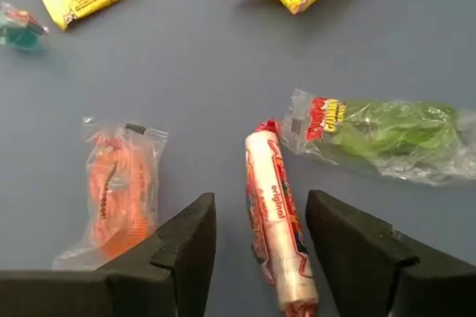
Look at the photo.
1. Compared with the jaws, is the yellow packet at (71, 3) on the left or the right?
I'd say left.
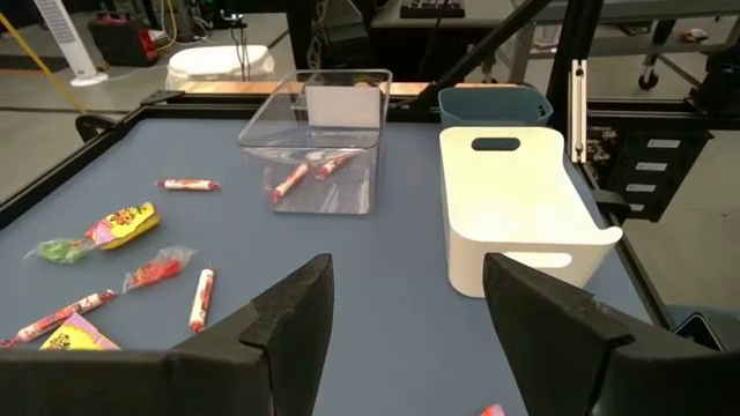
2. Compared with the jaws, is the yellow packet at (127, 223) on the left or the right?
I'd say left.
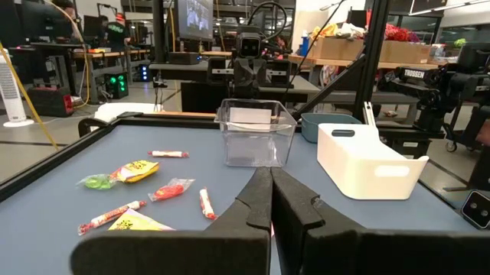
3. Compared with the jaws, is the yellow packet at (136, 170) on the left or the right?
I'd say left.
